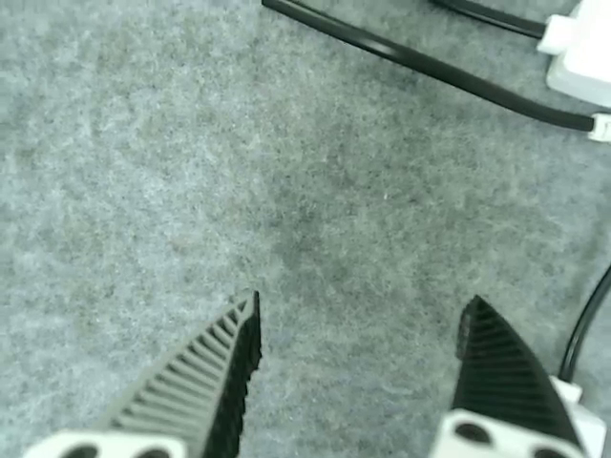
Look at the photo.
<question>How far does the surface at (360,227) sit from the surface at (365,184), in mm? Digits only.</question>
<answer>15</answer>
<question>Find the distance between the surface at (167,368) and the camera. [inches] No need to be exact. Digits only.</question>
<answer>4</answer>
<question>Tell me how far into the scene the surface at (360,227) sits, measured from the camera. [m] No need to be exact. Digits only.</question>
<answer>0.16</answer>
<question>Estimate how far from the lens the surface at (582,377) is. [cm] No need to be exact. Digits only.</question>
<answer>17</answer>
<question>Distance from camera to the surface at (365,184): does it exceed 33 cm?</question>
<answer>Nope.</answer>
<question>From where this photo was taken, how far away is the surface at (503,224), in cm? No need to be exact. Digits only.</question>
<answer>16</answer>
